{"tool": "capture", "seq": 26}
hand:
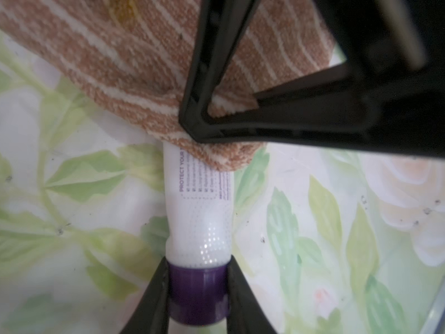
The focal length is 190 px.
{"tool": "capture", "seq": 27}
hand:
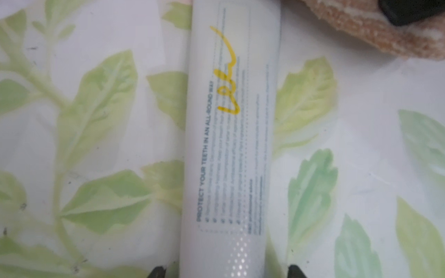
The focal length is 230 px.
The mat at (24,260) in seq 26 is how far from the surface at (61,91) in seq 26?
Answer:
Approximately 7.9 centimetres.
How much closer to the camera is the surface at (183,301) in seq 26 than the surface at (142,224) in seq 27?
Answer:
2.3 centimetres.
